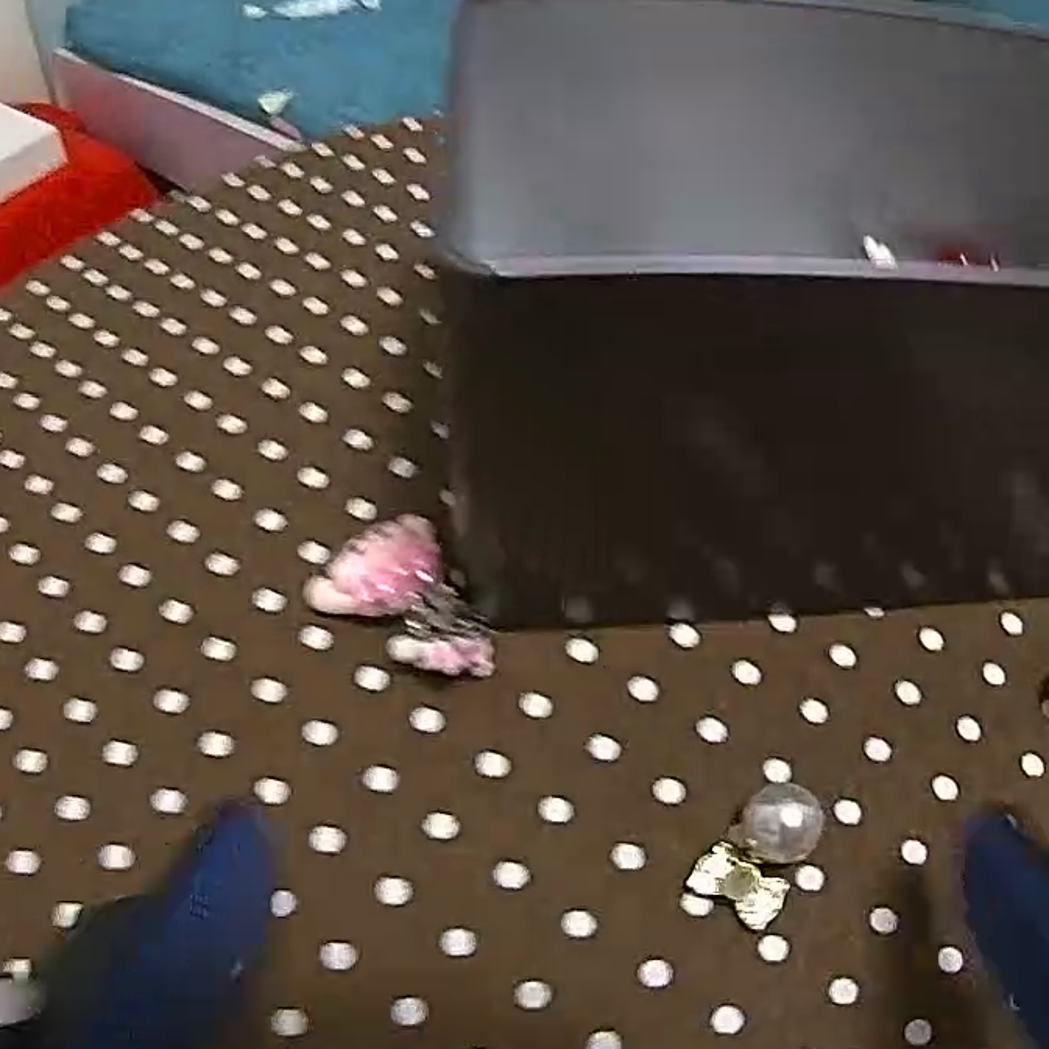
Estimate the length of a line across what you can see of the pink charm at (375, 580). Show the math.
Physical size ≈ 2.1 cm
Edges: (341, 615), (431, 524)
Apparent size = √((431 - 341)² + (615 - 524)²) = 128 px
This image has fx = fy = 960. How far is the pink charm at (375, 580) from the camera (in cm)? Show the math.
Depth = focal length · physical size / apparent size = 960 · 2.1 / 128 = 15.8 cm
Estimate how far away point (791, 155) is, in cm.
18.5
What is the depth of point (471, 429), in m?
0.116
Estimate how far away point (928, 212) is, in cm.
19.9
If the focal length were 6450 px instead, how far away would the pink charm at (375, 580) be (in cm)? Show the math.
Depth = focal length · physical size / apparent size = 6450 · 2.1 / 128 = 105.8 cm
